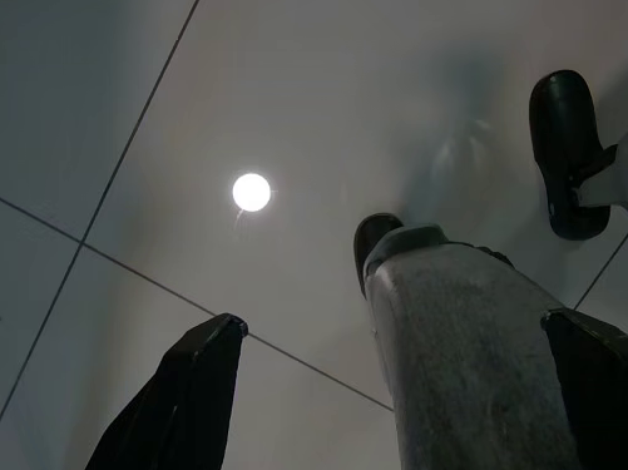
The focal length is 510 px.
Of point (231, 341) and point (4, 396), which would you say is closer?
point (231, 341)

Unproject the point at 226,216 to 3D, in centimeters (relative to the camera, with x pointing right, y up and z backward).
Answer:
(-10.9, 2.3, -64.5)

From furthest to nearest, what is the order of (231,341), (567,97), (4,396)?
(4,396) > (567,97) > (231,341)

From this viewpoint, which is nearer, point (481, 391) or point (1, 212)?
point (481, 391)

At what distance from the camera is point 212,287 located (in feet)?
2.168

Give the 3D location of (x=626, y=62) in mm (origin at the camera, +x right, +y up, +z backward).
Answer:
(367, 204, -584)

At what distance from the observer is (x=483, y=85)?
1.962 ft

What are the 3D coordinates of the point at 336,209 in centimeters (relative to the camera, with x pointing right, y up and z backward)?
(2.9, 3.1, -63.5)

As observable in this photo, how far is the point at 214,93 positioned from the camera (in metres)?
0.620

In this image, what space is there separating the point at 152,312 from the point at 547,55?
1.906ft

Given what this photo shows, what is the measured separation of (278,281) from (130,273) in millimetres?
191

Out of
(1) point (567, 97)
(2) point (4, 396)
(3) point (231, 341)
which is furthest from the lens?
(2) point (4, 396)

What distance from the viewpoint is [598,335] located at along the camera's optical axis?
8.8 centimetres

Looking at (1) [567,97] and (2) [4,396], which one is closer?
(1) [567,97]

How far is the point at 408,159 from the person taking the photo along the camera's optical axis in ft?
2.028

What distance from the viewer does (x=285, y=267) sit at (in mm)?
650

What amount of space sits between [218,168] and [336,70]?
7.24 inches

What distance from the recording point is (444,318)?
156 mm

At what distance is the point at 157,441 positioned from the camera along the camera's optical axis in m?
0.071

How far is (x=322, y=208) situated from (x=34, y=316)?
1.333 feet

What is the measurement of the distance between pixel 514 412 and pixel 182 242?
58.2 centimetres

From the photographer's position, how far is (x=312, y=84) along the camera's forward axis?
24.02 inches

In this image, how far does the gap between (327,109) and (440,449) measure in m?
0.539
